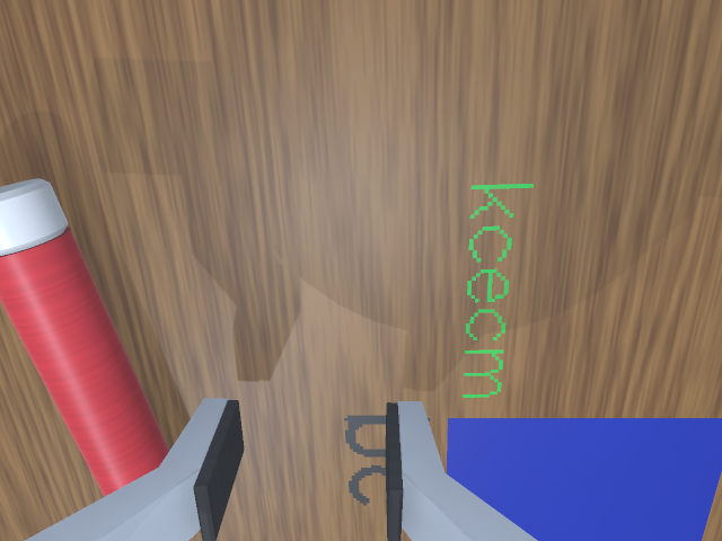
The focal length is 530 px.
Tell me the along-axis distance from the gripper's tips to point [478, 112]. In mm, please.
around 10 millimeters

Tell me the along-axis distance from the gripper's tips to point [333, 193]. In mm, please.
around 10 millimeters

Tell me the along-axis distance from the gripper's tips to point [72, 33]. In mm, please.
around 12 millimeters

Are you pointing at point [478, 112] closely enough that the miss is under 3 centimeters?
no

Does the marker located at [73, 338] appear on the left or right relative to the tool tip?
left

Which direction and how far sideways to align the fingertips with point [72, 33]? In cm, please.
3.5 centimeters to the left

